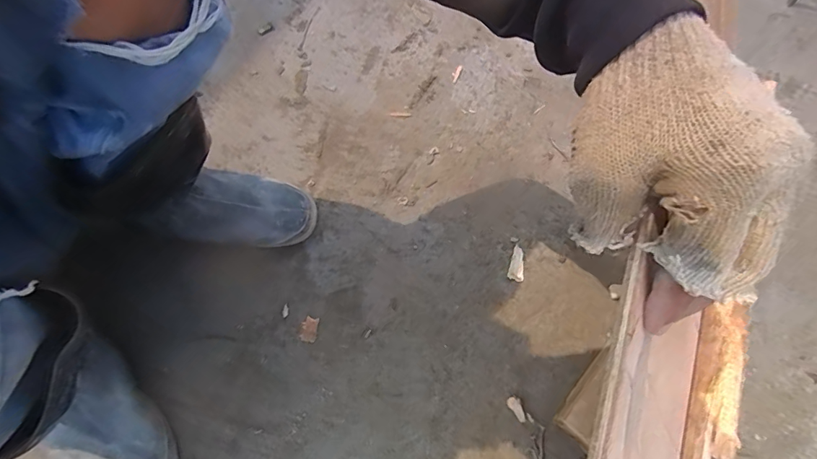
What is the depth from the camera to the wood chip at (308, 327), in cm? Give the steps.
Edge pixels: (311, 316), (306, 342)
Actual size across the line of sight ≈ 3.3 cm
Apparent size = √((311 − 306)² + (342 − 316)²) = 26 px
Focal length ≈ 430 px
Depth = focal length × actual size ÷ apparent size = 430 × 3.3 ÷ 26 = 54.6 cm
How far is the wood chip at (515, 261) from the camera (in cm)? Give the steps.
Edge pixels: (516, 244), (516, 281)
Actual size across the line of sight ≈ 5.2 cm
Apparent size = 281 − 244 = 37 px
Depth = focal length × actual size ÷ apparent size = 430 × 5.2 ÷ 37 = 60.4 cm
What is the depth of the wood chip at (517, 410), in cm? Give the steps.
Edge pixels: (508, 397), (526, 421)
Actual size across the line of sight ≈ 3.5 cm
Apparent size = √((526 − 508)² + (421 − 397)²) = 30 px
Depth = focal length × actual size ÷ apparent size = 430 × 3.5 ÷ 30 = 50.2 cm
